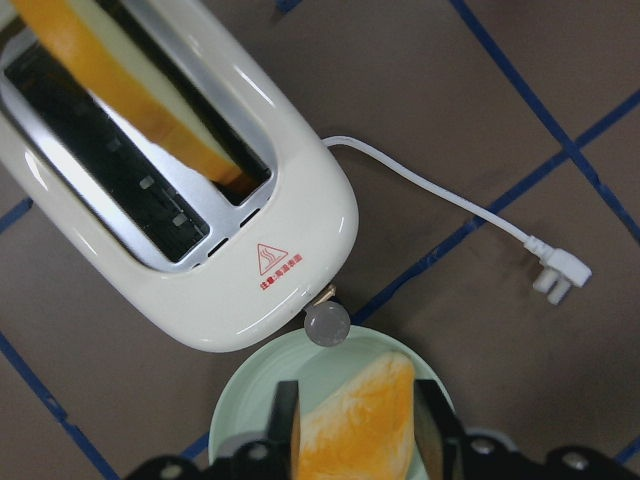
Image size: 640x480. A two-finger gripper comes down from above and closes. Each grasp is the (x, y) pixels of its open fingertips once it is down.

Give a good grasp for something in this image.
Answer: [[522, 266], [554, 231]]

